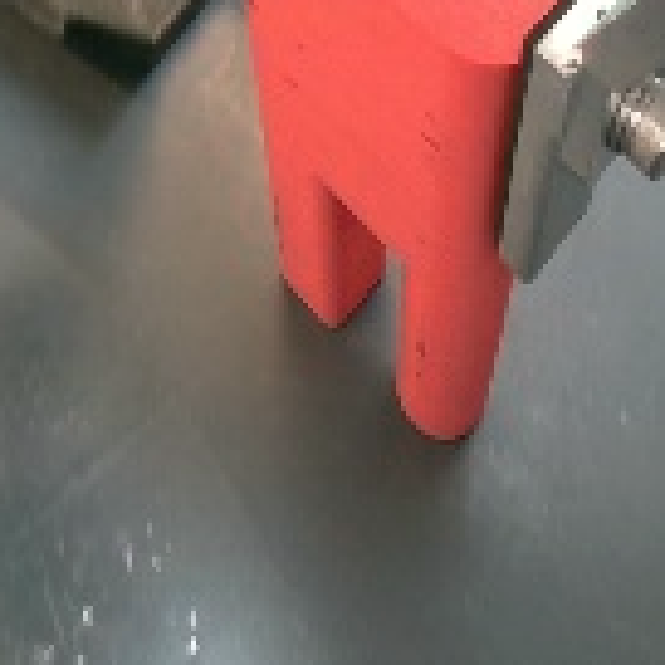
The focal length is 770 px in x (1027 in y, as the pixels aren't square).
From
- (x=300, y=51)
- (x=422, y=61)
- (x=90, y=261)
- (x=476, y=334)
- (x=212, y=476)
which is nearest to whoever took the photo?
(x=422, y=61)

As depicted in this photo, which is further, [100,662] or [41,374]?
[41,374]

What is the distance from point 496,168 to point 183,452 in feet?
0.342

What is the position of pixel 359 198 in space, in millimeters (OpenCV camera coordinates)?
(6, -21, 156)

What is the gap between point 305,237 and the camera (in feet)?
0.616

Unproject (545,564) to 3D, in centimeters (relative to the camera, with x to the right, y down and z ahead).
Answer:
(5.1, 4.1, 18.3)

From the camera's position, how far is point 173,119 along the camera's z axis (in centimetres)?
23.4

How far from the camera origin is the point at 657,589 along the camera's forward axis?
18.0 centimetres

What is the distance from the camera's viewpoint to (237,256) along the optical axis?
216mm

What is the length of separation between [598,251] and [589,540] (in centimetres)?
6.3

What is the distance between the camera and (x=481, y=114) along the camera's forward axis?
11.7cm

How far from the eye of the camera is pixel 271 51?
0.151m

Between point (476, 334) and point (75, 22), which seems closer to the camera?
point (476, 334)

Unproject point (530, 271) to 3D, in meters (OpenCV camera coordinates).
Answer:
(0.036, -0.008, 0.136)

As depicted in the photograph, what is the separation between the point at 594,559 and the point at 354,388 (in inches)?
2.60

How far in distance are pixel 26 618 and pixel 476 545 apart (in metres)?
0.105

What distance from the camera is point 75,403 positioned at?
20.2 centimetres

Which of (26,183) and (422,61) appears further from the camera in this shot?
(26,183)

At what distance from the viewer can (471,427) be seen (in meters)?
0.193

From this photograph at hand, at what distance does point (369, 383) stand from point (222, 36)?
0.105 meters

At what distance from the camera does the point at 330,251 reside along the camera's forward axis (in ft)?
0.614

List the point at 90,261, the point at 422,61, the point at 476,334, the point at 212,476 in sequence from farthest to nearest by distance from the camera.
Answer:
1. the point at 90,261
2. the point at 212,476
3. the point at 476,334
4. the point at 422,61

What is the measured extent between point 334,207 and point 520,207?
5.9cm
